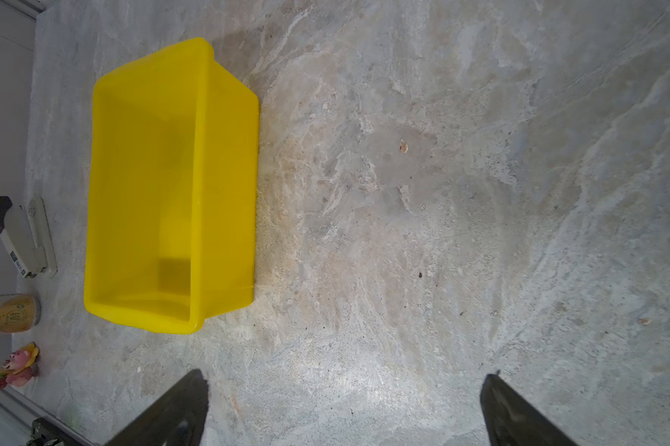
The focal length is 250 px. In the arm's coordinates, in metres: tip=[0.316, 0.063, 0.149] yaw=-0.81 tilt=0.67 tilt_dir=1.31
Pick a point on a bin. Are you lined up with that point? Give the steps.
Bin: pixel (172, 188)
Spot straight below the gripper: (410, 314)
Gap right in the picture ≈ -0.313 m
Gap up in the picture ≈ 0.137 m
Picture right, in the arm's axes = (cos(yaw), sin(yaw)) = (cos(-0.81), sin(-0.81)) = (0.689, -0.724)
Picture up, in the arm's axes = (-sin(yaw), cos(yaw)) = (0.724, 0.689)
Move = gap right × picture right + gap up × picture up = -0.313 × (0.689, -0.724) + 0.137 × (0.724, 0.689) = (-0.116, 0.321) m
New position = tip + move = (0.316, 0.063) + (-0.116, 0.321) = (0.200, 0.384) m
Distance to move = √((-0.116)² + 0.321²) = 0.341 m
Lined up (within 0.02 m)? 0.341 ≥ 0.02, so no
